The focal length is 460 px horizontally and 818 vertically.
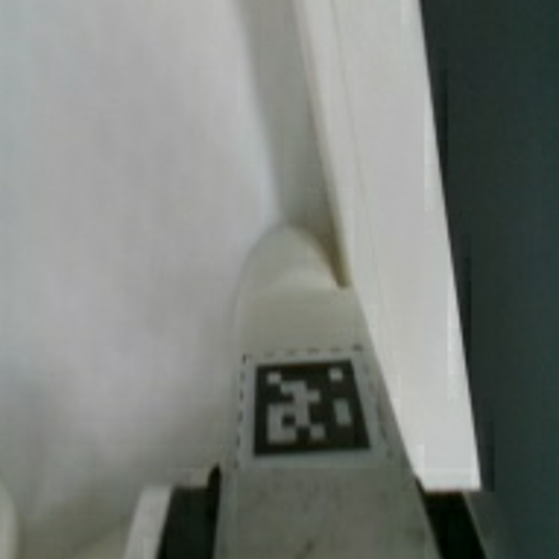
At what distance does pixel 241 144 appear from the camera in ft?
0.472

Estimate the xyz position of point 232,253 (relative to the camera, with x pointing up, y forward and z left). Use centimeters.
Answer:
(0.5, 15.0, 1.5)

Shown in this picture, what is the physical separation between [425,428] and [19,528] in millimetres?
136

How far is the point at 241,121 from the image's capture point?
14.2 cm

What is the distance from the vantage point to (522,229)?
0.162 metres

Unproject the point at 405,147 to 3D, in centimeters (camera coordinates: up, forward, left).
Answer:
(2.0, 12.2, -3.3)

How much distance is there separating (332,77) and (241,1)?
0.035 m

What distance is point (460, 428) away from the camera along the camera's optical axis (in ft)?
0.460

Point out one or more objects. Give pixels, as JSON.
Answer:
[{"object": "leg", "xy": [314, 367]}]

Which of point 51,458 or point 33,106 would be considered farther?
point 51,458

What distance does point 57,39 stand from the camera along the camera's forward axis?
0.133 metres

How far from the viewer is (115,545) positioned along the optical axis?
0.512 ft

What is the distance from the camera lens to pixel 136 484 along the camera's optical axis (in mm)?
161

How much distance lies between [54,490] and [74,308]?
38mm

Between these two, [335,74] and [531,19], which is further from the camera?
[531,19]

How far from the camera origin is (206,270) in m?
0.150

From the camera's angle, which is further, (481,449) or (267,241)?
(481,449)
